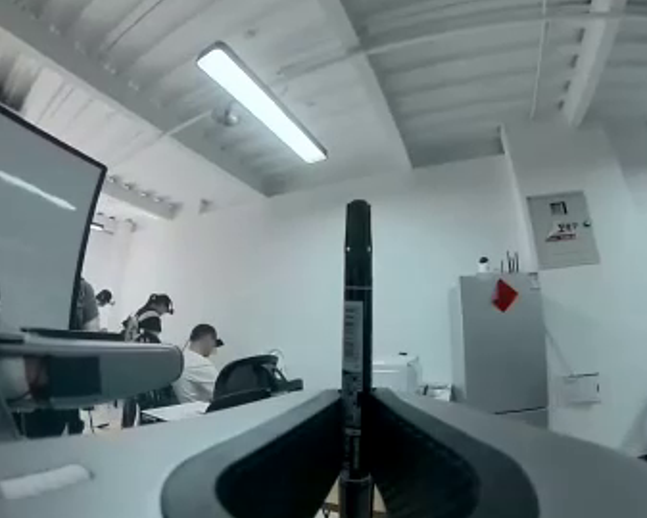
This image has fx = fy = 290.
<question>Is the camera closer to the surface at <413, 378> than to the surface at <263, 263>?
A) No
B) Yes</question>
<answer>B</answer>
<question>Straight-line distance, the surface at <400, 79> to the surface at <413, 378>?
A) 7 ft
B) 11 ft</question>
<answer>A</answer>
<question>What distance is the surface at <294, 169> from the camera at?
A) 10 ft
B) 5 ft</question>
<answer>A</answer>
<question>For the surface at <262, 219> and the surface at <400, 79>, which is farther from the camera?
A) the surface at <262, 219>
B) the surface at <400, 79></question>
<answer>A</answer>
<question>Which is the more faraway one, the surface at <231, 323> or the surface at <582, 204>?
A) the surface at <231, 323>
B) the surface at <582, 204></question>
<answer>A</answer>
<question>Could you tell me how far apart the surface at <294, 169> and the surface at <231, 323> really are?
A) 6 ft
B) 3 ft
C) 2 ft
D) 12 ft</question>
<answer>A</answer>
<question>Find the real distance, not the image one, between the surface at <262, 219> and the surface at <263, 263>.
A) 3 ft
B) 2 ft</question>
<answer>B</answer>
